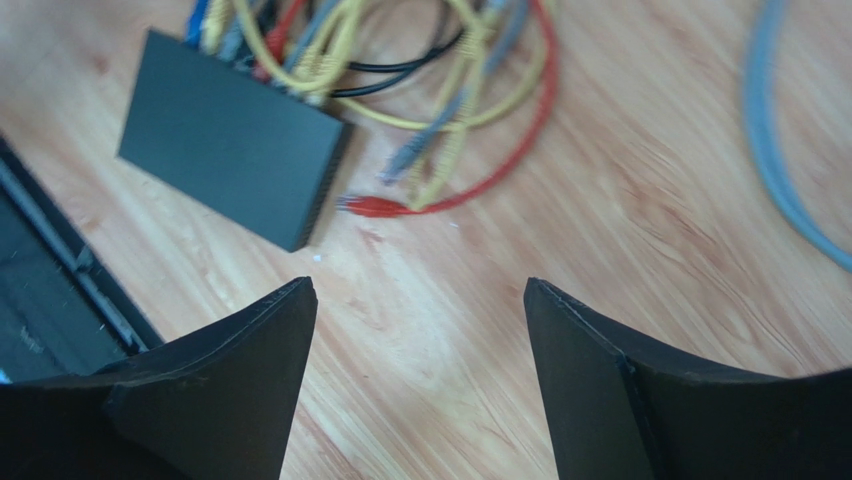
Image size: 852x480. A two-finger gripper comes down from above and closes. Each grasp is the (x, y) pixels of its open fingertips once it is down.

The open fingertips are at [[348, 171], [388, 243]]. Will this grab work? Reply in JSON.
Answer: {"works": false, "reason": "blocked"}

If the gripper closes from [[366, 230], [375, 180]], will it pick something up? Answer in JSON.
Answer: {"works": false, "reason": "blocked"}

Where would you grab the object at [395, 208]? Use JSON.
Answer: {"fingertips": [[365, 237], [368, 172]]}

